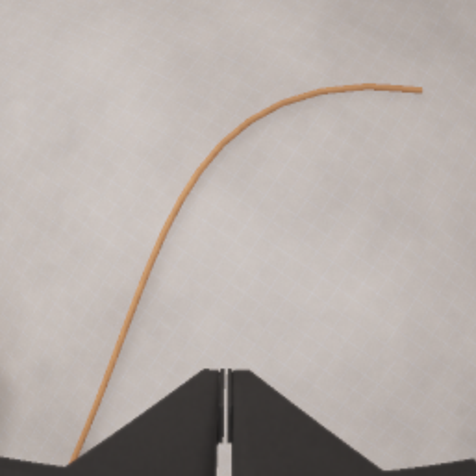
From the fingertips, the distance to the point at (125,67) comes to 188 mm.
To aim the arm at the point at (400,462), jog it 95 mm right and 80 mm down.
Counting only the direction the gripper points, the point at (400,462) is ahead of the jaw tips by 54 mm.
